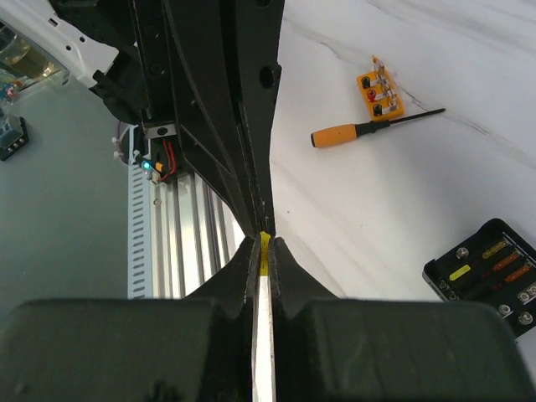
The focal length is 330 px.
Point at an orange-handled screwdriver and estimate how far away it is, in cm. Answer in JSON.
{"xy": [339, 134], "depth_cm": 40.0}
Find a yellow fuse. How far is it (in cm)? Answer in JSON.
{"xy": [466, 268], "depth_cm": 28.8}
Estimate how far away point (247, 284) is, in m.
0.088
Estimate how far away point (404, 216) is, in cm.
35.5
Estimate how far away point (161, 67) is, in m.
0.151
